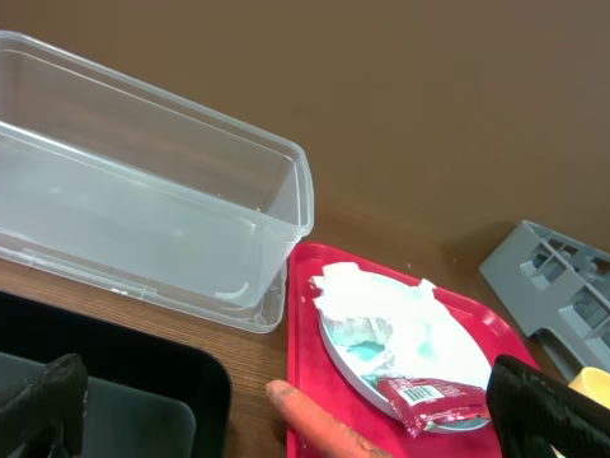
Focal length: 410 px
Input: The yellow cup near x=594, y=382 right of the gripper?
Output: yes
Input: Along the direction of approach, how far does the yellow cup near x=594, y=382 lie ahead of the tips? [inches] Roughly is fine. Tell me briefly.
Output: Something like 7 in.
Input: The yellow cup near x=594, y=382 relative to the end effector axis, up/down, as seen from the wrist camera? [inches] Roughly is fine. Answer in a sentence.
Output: Offset is 7 in down.
